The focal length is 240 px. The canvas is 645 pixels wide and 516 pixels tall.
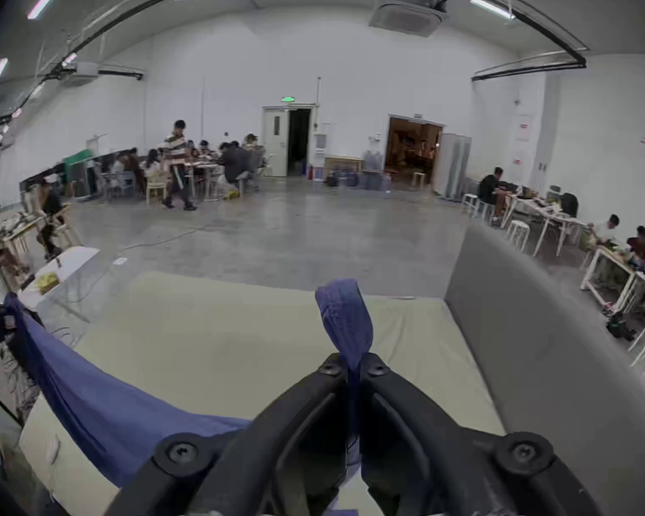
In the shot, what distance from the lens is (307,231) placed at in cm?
329.7

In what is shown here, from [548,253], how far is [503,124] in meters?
4.633

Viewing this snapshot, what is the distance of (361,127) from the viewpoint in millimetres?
5675

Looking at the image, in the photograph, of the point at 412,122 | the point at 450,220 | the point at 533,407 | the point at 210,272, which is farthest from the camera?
the point at 412,122

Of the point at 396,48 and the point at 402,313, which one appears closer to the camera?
the point at 402,313

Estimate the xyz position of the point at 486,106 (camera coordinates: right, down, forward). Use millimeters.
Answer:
(4611, -4416, 4874)

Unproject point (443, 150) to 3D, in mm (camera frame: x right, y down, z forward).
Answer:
(3220, -2934, 5474)

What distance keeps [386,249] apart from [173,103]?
7.550 metres

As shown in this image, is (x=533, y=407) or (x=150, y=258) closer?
(x=533, y=407)

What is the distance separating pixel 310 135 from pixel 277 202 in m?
2.646

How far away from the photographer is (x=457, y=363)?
85.3 centimetres

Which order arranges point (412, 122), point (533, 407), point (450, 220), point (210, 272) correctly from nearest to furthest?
1. point (533, 407)
2. point (210, 272)
3. point (450, 220)
4. point (412, 122)

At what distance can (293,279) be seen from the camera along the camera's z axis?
226.4cm

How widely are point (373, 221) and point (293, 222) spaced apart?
1.299 meters

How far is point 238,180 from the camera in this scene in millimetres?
4398

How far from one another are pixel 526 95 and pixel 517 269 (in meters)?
7.886

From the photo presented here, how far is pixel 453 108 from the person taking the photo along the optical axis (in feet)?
16.736

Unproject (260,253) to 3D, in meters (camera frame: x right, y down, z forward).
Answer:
(-0.703, -0.048, 2.674)

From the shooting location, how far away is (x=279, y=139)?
237.11 inches

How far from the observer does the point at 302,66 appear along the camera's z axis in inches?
195.66

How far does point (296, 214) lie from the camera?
12.891 feet

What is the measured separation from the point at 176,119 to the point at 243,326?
7672 millimetres

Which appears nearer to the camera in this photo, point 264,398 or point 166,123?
point 264,398
